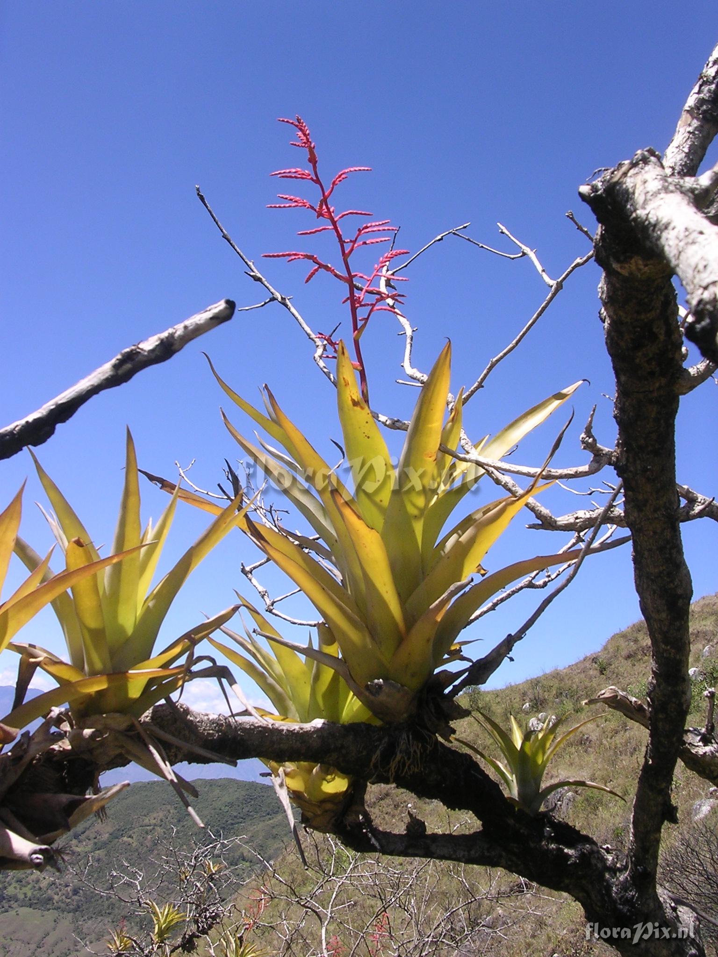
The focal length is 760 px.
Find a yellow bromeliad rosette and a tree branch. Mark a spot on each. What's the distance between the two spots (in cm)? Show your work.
Yellow bromeliad rosette: at (388, 535), depth ≈ 96.5 cm
Tree branch: at (648, 450), depth ≈ 81.4 cm
Gap in the image plane ≈ 29.3 cm
Depth gap = 96.5 - 81.4 = 15.1 cm
Straight-line distance = √(gap in the image plane² + depth gap²) = √(29.3² + 15.1²) = 33.0 cm
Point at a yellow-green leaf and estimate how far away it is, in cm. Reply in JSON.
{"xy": [129, 567], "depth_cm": 86.2}
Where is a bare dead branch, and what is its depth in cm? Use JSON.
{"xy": [273, 293], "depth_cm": 124.6}
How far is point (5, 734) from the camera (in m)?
0.74
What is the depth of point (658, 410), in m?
0.79
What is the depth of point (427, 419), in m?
0.97
